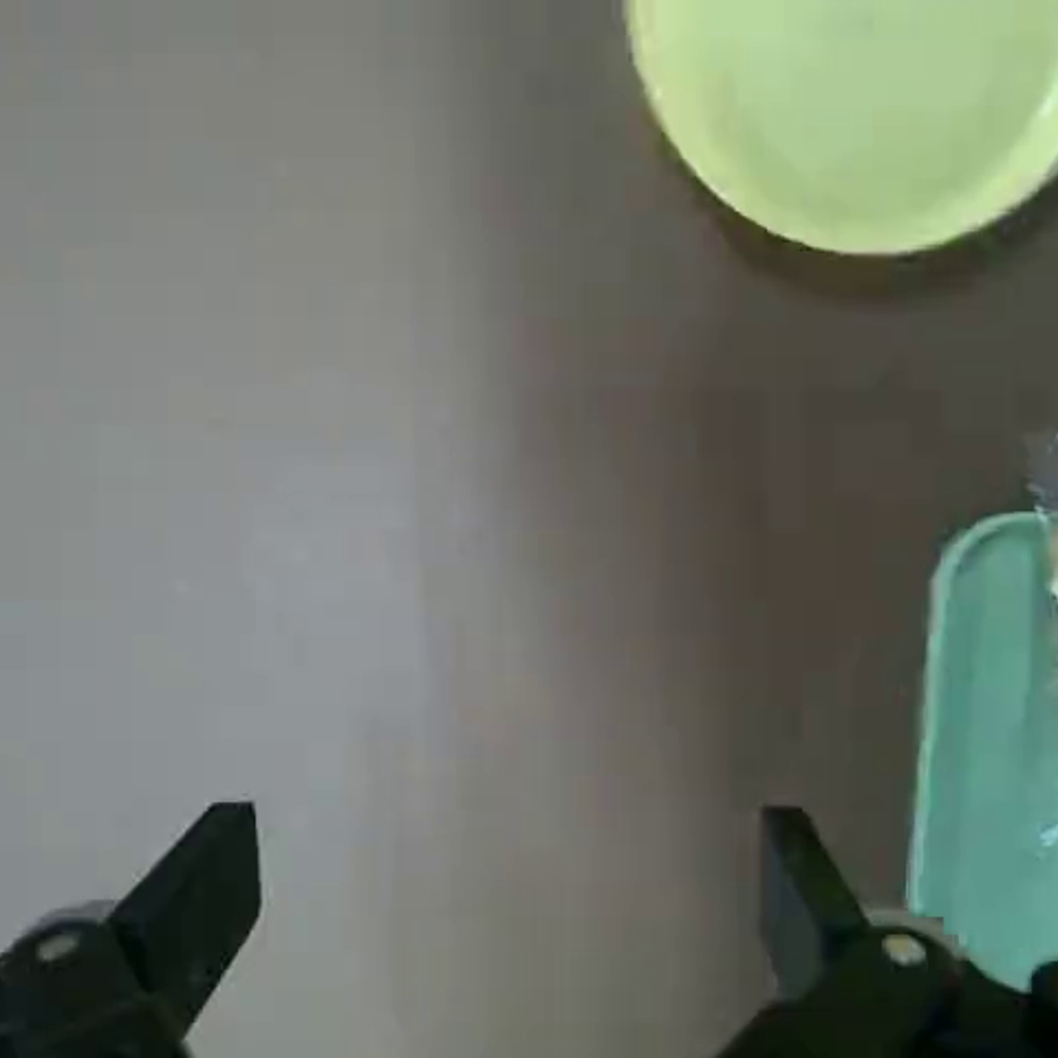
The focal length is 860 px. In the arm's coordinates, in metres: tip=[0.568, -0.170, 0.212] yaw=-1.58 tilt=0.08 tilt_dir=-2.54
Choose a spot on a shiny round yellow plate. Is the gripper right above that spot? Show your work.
Shiny round yellow plate: pixel (860, 126)
Going straight down, the gripper lands at: (525, 563)
Error right in the picture ~ 0.131 m
Error up in the picture ~ 0.174 m
Picture right, in the arm's axes = (cos(yaw), sin(yaw)) = (cos(-1.58), sin(-1.58)) = (-0.009, -1.000)
Picture up, in the arm's axes = (-sin(yaw), cos(yaw)) = (1.000, -0.009)
Move = error right * picture right + error up * picture up = 0.131 * (-0.009, -1.000) + 0.174 * (1.000, -0.009) = (0.173, -0.133) m
New position = tip + move = (0.568, -0.170) + (0.173, -0.133) = (0.741, -0.303) m
Length of the move = sqrt(0.173**2 + (-0.133)**2) = 0.218 m
Lined up (within 0.02 m)? 0.218 >= 0.02, so no
